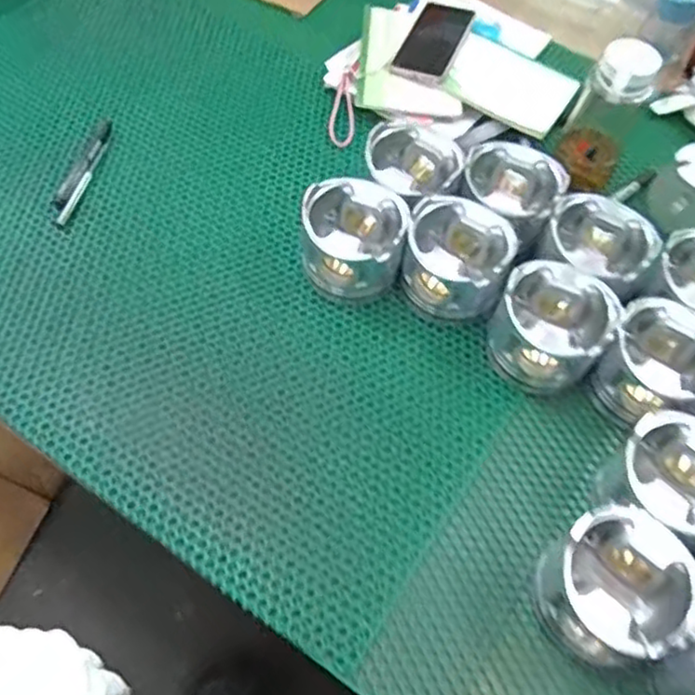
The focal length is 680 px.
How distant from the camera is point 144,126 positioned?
896 millimetres

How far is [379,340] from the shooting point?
74.1cm

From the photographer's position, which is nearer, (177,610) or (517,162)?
(517,162)

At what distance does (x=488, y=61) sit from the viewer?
964 mm

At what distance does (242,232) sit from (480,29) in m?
0.464

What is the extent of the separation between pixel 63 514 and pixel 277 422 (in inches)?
29.05

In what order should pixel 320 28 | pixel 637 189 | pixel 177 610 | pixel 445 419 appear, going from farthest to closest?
pixel 177 610, pixel 320 28, pixel 637 189, pixel 445 419

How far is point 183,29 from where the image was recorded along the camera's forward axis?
3.275 ft

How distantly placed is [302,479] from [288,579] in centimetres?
9.5

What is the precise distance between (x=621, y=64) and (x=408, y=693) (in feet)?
2.132

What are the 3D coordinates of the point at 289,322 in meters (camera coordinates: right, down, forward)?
(-0.064, -0.027, 0.747)

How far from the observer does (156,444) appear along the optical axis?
0.668 meters

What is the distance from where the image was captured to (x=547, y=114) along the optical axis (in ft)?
3.252

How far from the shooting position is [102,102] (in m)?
0.916

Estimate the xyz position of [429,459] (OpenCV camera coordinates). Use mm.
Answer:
(81, 111, 671)

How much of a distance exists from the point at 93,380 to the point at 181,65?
50.3cm

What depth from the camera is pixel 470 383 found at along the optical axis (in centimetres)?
72.3

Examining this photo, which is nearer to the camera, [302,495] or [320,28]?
[302,495]

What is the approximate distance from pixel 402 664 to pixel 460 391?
272mm

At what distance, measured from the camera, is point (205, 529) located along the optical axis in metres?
0.629

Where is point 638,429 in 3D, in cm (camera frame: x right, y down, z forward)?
(26.0, 7.4, 60.8)

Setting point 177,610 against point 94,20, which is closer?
point 94,20

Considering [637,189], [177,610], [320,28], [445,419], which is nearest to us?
[445,419]
